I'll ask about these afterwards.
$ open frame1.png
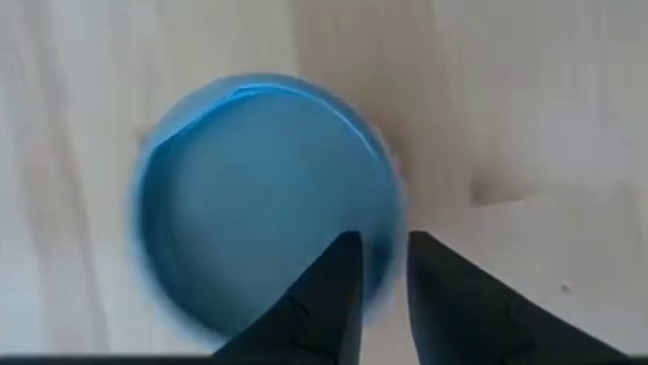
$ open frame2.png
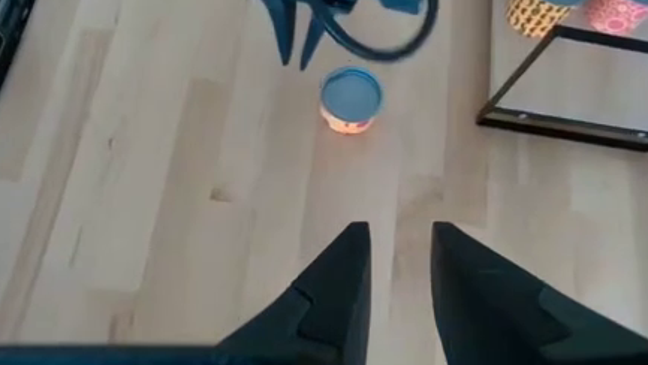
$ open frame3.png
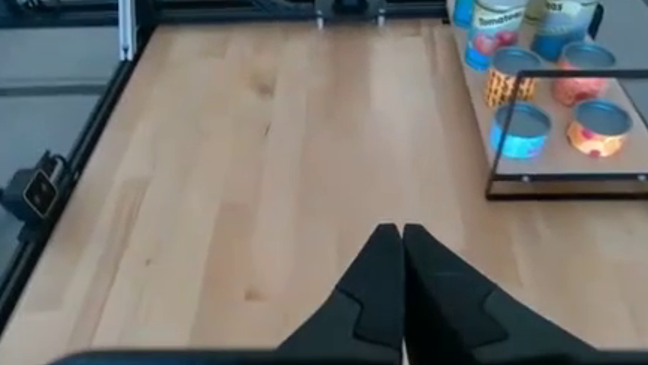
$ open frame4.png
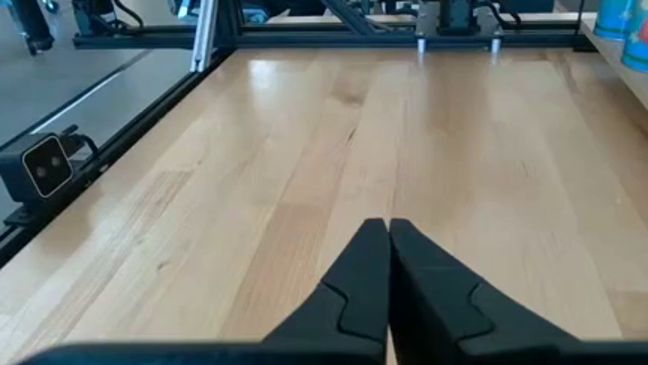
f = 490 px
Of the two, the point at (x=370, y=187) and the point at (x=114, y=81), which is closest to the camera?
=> Closer: the point at (x=370, y=187)
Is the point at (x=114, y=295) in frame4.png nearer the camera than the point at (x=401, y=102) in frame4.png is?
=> yes
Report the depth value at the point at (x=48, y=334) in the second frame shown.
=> Close to 44.8 centimeters.
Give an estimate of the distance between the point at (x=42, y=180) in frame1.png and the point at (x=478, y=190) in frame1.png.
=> Looks like 16.3 centimeters.
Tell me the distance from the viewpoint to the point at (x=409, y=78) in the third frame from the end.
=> The point at (x=409, y=78) in the third frame from the end sits about 54.2 centimeters away.
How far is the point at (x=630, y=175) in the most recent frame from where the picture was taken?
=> Somewhere near 40.0 centimeters.
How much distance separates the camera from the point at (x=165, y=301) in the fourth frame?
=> I'd estimate 32.7 centimeters.
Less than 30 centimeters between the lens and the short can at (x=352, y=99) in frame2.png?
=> no
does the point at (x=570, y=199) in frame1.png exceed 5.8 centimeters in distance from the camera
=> yes
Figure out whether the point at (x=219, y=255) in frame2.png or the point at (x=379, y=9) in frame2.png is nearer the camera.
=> That would be the point at (x=219, y=255) in frame2.png.
